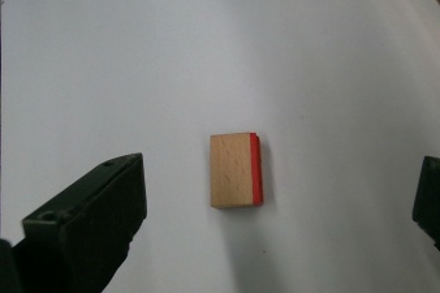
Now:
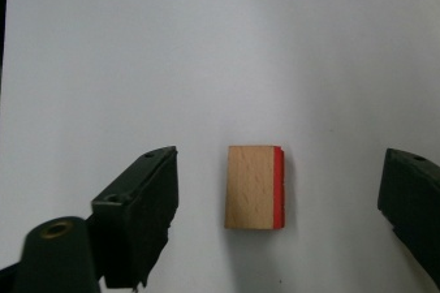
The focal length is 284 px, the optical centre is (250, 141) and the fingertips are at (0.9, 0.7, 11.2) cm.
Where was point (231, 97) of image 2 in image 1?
[210, 94]
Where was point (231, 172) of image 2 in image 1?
[213, 158]
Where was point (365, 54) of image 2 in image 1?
[326, 49]
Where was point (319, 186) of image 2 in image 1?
[293, 165]
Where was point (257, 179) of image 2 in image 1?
[236, 162]
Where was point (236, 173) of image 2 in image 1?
[218, 158]
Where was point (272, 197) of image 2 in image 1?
[251, 176]
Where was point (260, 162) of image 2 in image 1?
[238, 148]
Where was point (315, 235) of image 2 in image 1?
[292, 207]
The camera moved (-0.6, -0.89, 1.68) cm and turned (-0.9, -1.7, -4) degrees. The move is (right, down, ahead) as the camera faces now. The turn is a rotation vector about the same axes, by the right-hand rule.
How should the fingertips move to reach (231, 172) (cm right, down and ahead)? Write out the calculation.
Match in image 1: (213, 158)
Lens distortion: small
Corrected for the turn = (213, 158) rotated by (0.9, 1.7, 4) degrees = (221, 151)
Disparity in y = 151 - 172 = -21 px
Pixels from centre = 151 - 141 = 10 px
Depth = (focal length × move down - pixels from centre × move ahead) / disparity = (284 × (-0.89) - 10 × 1.68) / (-21) = (-252.76 - 16.8) / (-21) = -269.56 / (-21) = 12.8 cm
Right of the camera = (x - centre x) × depth / focal length = (231 - 250) × 12.8 / 284 = -0.9 cm
Down from the camera = (y - centre y) × depth / focal length = (172 - 141) × 12.8 / 284 = 1.4 cm
From the fingertips = (right, down, depth) - fingertips = (-0.9, 1.4, 12.8) - (0.9, 0.7, 11.2) = (-1.8, 0.7, 1.6) cm
Between the fingers? maybe
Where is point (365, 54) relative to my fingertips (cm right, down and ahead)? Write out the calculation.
Match in image 1: (326, 49)
Lens distortion: small
Corrected for the turn = (326, 49) rotated by (0.9, 1.7, 4) degrees = (342, 49)
Disparity in x = 342 - 365 = -23 px
Pixels from centre = 342 - 250 = 92 px
Depth = (focal length × move right - pixels from centre × move ahead) / disparity = (284 × (-0.6) - 92 × 1.68) / (-23) = (-170.4 - 154.56) / (-23) = -324.96 / (-23) = 14.1 cm
Right of the camera = (x - centre x) × depth / focal length = (365 - 250) × 14.1 / 284 = 5.7 cm
Down from the camera = (y - centre y) × depth / focal length = (54 - 141) × 14.1 / 284 = -4.3 cm
From the fingertips = (right, down, depth) - fingertips = (5.7, -4.3, 14.1) - (0.9, 0.7, 11.2) = (4.8, -5.0, 2.9) cm
Between the fingers? no
